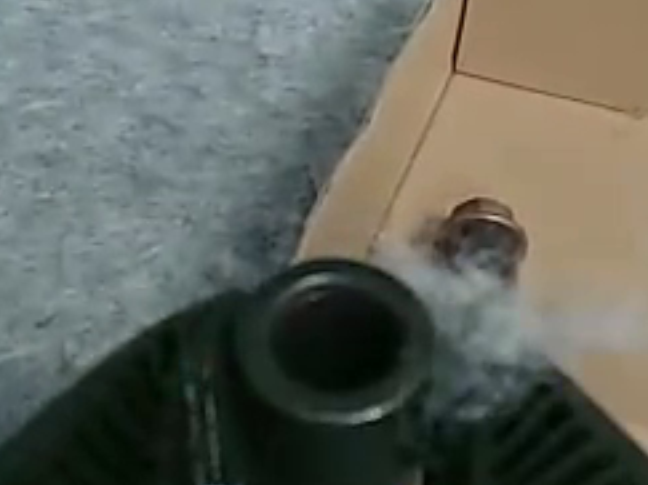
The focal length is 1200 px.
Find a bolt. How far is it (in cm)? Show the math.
Pixel: (481, 233)
Edges: (442, 224), (527, 247)
Span in the image = sqrt((527 - 442)^2 + (247 - 224)^2) = 88 px
Actual span: about 2.0 cm
Distance = focal length * actual span / span in the image = 1200 * 2.0 / 88 = 27.3 cm
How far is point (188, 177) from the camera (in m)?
0.296
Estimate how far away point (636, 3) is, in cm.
31.1
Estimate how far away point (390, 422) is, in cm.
10.5
